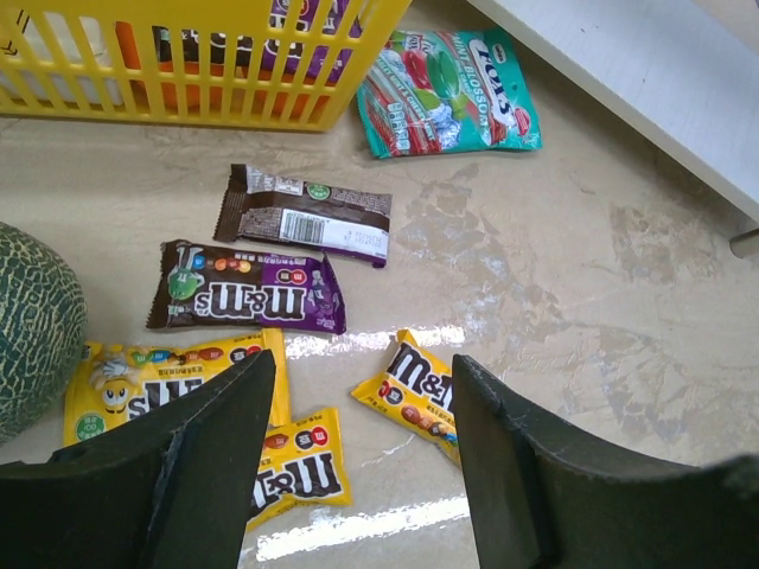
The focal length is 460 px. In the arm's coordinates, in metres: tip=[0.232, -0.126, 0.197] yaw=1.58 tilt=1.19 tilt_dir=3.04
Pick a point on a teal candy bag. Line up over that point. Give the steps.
Teal candy bag: pixel (441, 91)
Where the gripper would land: (295, 408)
Gap right in the picture ≈ 0.102 m
Gap up in the picture ≈ 0.263 m
Picture right, in the arm's axes = (cos(yaw), sin(yaw)) = (cos(1.58), sin(1.58)) = (-0.009, 1.000)
Picture up, in the arm's axes = (-sin(yaw), cos(yaw)) = (-1.000, -0.009)
Move = gap right × picture right + gap up × picture up = 0.102 × (-0.009, 1.000) + 0.263 × (-1.000, -0.009) = (-0.264, 0.100) m
New position = tip + move = (0.232, -0.126) + (-0.264, 0.100) = (-0.032, -0.026) m
Distance to move = √((-0.264)² + 0.100²) = 0.282 m
Lined up before the move (within 0.02 m)? 0.282 ≥ 0.02, so no
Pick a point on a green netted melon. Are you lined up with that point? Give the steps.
Green netted melon: pixel (43, 311)
Where the gripper would land: (295, 408)
Gap right in the picture ≈ -0.126 m
Gap up in the picture ≈ 0.032 m
Picture right, in the arm's axes = (cos(yaw), sin(yaw)) = (cos(1.58), sin(1.58)) = (-0.009, 1.000)
Picture up, in the arm's axes = (-sin(yaw), cos(yaw)) = (-1.000, -0.009)
Move = gap right × picture right + gap up × picture up = -0.126 × (-0.009, 1.000) + 0.032 × (-1.000, -0.009) = (-0.031, -0.126) m
New position = tip + move = (0.232, -0.126) + (-0.031, -0.126) = (0.201, -0.252) m
Distance to move = √((-0.031)² + (-0.126)²) = 0.130 m
Lined up (within 0.02 m)? 0.130 ≥ 0.02, so no
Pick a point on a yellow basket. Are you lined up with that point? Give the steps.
Yellow basket: pixel (88, 64)
Where the gripper would land: (295, 408)
Gap right in the picture ≈ -0.139 m
Gap up in the picture ≈ 0.182 m
Picture right, in the arm's axes = (cos(yaw), sin(yaw)) = (cos(1.58), sin(1.58)) = (-0.009, 1.000)
Picture up, in the arm's axes = (-sin(yaw), cos(yaw)) = (-1.000, -0.009)
Move = gap right × picture right + gap up × picture up = -0.139 × (-0.009, 1.000) + 0.182 × (-1.000, -0.009) = (-0.181, -0.141) m
New position = tip + move = (0.232, -0.126) + (-0.181, -0.141) = (0.051, -0.267) m
Distance to move = √((-0.181)² + (-0.141)²) = 0.229 m
Lined up (within 0.02 m)? 0.229 ≥ 0.02, so no
